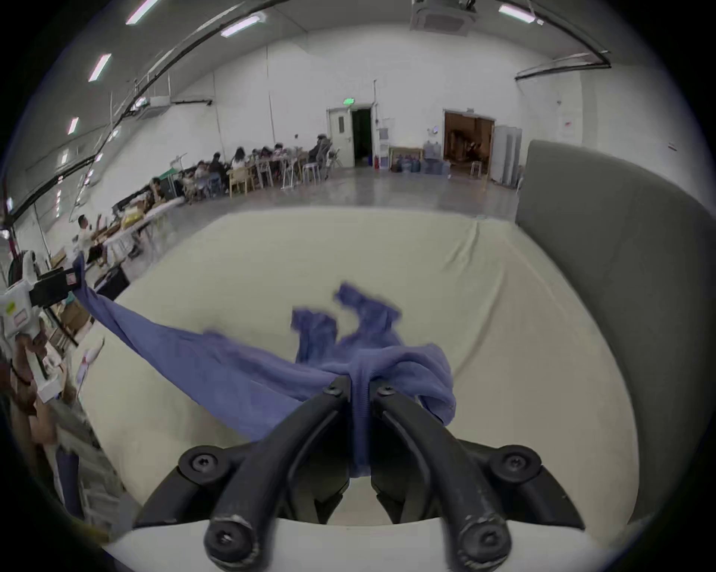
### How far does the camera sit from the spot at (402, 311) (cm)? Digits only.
50.3

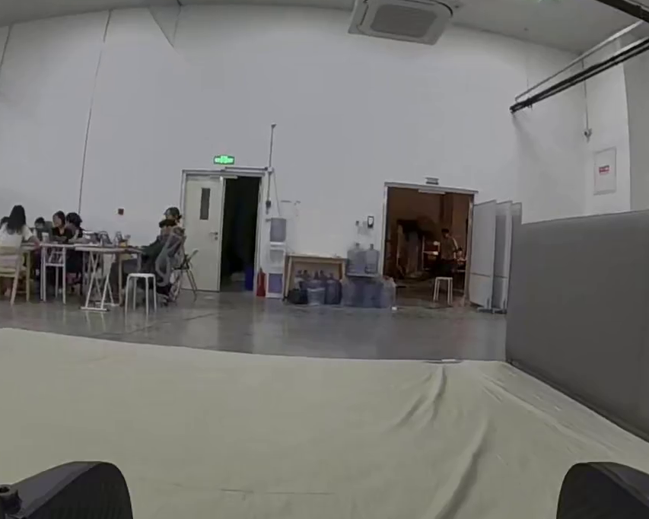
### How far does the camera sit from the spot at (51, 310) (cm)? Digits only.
443.3

